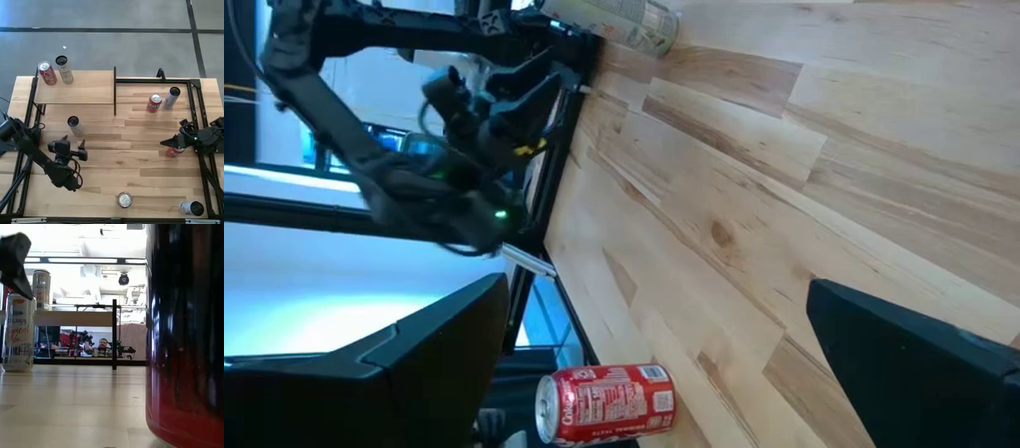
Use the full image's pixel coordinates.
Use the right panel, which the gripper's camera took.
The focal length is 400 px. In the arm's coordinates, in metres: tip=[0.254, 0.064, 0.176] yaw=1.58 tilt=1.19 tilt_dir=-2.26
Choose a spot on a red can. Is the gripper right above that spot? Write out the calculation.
Red can: at (603, 401)
Going straight down, the gripper lands at: (996, 314)
Offset right in the image ≈ -0.252 m
Offset up in the image ≈ -0.062 m
Image right, in the arm's axes = (cos(yaw), sin(yaw)) = (cos(1.58), sin(1.58)) = (-0.009, 1.000)
Image up, in the arm's axes = (-sin(yaw), cos(yaw)) = (-1.000, -0.009)
Move = offset right × image right + offset up × image up = -0.252 × (-0.009, 1.000) + (-0.062) × (-1.000, -0.009) = (0.064, -0.251) m
Goal = tip + move = (0.254, 0.064) + (0.064, -0.251) = (0.318, -0.187) m
Distance to move = √(0.064² + (-0.251)²) = 0.259 m
Lined up (within 0.02 m)? 0.259 ≥ 0.02, so no
